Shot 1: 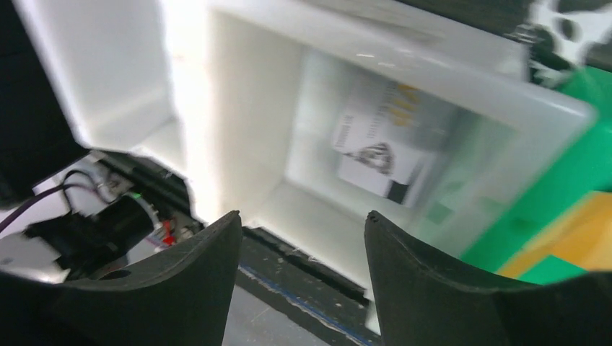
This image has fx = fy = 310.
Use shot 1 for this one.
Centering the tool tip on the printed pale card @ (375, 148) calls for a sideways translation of 4.5 centimeters to the right.
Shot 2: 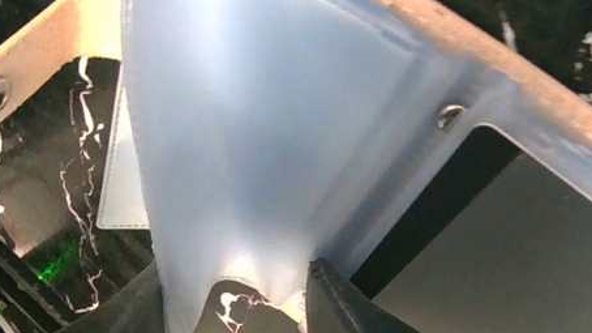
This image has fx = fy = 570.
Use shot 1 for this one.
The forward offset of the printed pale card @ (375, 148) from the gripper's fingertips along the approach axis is 5.6 centimeters.
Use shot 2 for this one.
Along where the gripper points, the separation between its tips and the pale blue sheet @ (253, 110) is 1.1 centimeters.
